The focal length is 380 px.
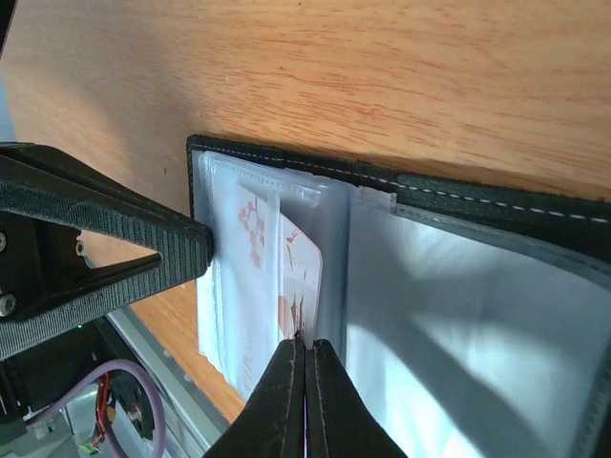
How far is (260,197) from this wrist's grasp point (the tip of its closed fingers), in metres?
0.048

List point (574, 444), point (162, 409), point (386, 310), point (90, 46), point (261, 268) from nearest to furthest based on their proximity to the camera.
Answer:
point (574, 444), point (386, 310), point (261, 268), point (90, 46), point (162, 409)

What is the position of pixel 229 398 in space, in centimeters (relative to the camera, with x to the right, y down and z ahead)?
(-3.8, 9.0, 19.5)

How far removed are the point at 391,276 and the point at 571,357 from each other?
0.037m

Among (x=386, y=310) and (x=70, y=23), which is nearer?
(x=386, y=310)

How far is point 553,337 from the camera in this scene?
66 millimetres

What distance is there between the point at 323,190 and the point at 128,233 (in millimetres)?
69

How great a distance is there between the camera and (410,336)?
8.9 centimetres

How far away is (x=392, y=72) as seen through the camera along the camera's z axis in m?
0.085

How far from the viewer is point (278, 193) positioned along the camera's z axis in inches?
4.17

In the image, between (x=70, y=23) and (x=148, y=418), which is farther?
(x=148, y=418)

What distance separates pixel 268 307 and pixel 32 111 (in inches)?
13.77

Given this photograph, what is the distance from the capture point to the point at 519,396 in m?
0.073

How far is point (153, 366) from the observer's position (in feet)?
0.894

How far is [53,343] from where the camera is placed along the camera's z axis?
299mm

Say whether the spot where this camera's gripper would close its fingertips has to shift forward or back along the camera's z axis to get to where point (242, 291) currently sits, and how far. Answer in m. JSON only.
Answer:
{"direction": "forward", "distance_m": 0.034}

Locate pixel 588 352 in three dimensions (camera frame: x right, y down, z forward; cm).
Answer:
(4.8, 2.1, 6.3)

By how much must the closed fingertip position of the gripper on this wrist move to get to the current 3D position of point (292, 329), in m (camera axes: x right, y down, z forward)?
(-0.003, -0.005, 0.011)

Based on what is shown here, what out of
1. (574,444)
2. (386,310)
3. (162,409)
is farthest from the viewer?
(162,409)

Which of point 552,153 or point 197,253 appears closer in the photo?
point 552,153

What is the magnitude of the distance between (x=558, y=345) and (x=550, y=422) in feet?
0.052

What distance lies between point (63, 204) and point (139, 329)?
0.208 meters

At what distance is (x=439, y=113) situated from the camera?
0.080 metres

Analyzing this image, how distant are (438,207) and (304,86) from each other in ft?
0.168

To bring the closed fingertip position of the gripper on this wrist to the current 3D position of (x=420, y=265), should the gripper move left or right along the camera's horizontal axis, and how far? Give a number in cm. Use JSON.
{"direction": "right", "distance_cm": 2.5}

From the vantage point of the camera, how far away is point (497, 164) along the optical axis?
7.5cm

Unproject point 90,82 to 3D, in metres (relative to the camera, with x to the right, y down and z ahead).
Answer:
(-0.126, -0.086, 0.221)
